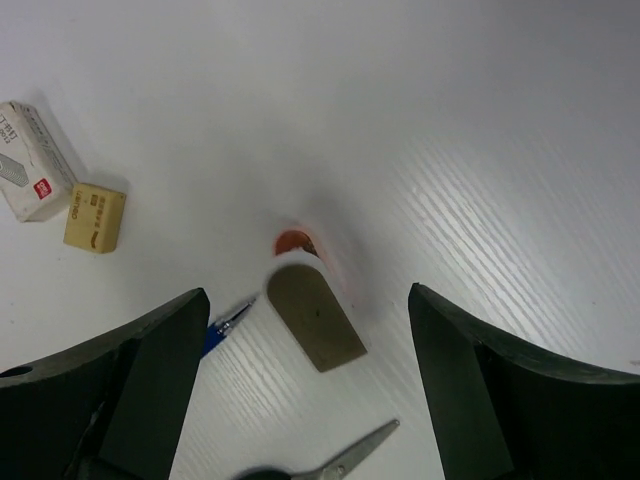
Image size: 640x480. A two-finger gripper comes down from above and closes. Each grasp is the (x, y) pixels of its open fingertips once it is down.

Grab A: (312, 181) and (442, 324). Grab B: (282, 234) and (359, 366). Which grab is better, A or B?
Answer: B

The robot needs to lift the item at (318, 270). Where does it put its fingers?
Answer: [[271, 322], [367, 281]]

